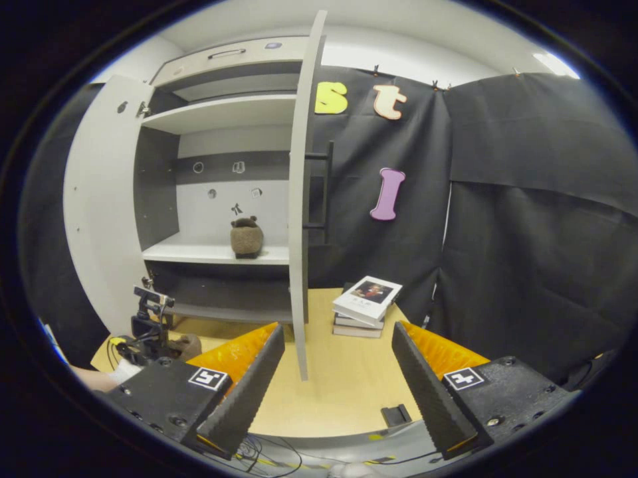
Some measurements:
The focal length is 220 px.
Looking through the camera, the surface at (368,230) is about 1028 millimeters away.
The estimated depth of the surface at (432,299) from the camera is 1113 millimeters.
The actual distance between the surface at (347,166) and the surface at (368,230) is close to 366 millimeters.
